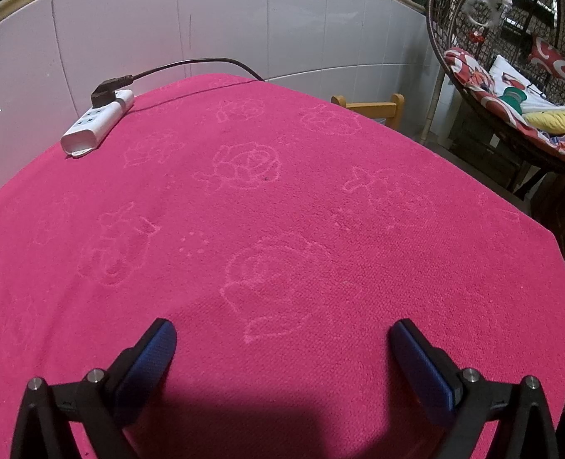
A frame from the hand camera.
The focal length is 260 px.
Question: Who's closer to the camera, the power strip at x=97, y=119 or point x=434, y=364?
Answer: Point x=434, y=364

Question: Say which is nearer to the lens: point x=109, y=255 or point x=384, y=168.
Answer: Point x=109, y=255

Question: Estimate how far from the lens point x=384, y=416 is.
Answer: ~8.2cm

